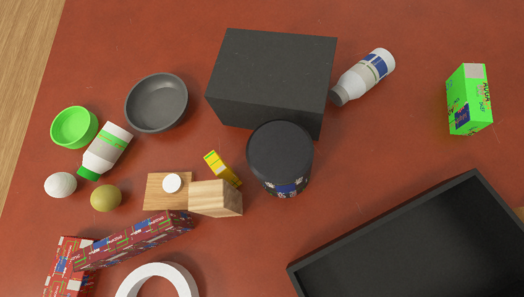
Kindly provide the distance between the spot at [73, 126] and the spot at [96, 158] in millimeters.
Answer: 121
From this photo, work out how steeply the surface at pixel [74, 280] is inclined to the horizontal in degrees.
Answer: 0
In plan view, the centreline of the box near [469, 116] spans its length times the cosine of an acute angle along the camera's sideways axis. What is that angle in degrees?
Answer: 82
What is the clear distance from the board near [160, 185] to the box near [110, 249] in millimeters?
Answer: 5
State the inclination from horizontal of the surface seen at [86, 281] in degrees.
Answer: 90
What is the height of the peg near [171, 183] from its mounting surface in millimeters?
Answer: 11
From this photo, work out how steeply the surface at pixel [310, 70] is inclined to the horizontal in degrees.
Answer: 0
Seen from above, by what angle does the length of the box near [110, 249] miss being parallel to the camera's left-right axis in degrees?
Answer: 23
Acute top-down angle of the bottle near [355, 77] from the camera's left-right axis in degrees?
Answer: 38
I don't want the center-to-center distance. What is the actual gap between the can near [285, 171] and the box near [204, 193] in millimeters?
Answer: 32
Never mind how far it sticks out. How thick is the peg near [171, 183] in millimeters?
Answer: 28
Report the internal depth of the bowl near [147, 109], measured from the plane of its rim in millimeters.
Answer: 22
